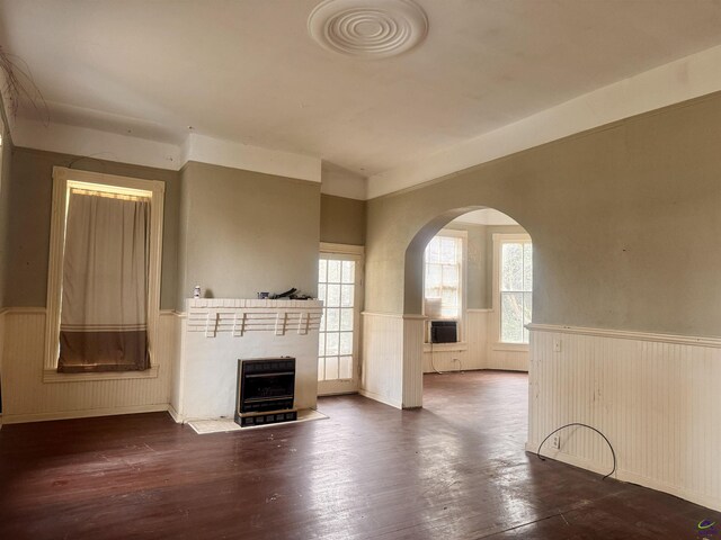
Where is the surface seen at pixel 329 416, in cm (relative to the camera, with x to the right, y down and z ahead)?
(-35, 166, 523)

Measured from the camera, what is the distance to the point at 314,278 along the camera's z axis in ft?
18.9

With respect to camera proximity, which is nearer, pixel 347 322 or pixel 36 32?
pixel 36 32

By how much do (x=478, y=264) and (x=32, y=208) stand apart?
23.5ft

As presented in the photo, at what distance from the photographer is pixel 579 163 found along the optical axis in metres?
3.93

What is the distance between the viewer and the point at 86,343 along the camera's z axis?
497cm

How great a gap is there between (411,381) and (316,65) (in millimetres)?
3884

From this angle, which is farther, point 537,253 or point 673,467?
point 537,253

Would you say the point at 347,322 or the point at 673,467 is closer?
the point at 673,467

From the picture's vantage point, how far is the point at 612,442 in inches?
141

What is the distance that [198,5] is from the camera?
2771 mm

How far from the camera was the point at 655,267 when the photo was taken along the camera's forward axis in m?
3.41

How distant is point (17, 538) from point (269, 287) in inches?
130

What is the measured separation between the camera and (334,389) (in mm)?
6395

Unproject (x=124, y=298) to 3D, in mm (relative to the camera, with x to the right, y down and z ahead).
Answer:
(-2639, 321, 5176)

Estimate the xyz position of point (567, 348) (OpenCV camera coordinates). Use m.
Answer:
(1.77, 0.67, 3.95)

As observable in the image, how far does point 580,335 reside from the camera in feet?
12.6

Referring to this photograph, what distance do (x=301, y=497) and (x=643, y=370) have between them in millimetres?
2635

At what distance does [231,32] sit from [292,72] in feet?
2.06

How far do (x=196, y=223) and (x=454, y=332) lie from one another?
526 centimetres

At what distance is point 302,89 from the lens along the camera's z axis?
3889mm

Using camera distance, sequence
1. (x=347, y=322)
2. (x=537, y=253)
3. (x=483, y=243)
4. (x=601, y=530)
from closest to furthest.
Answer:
1. (x=601, y=530)
2. (x=537, y=253)
3. (x=347, y=322)
4. (x=483, y=243)

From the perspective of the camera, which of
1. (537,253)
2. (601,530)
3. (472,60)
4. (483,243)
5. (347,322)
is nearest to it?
(601,530)
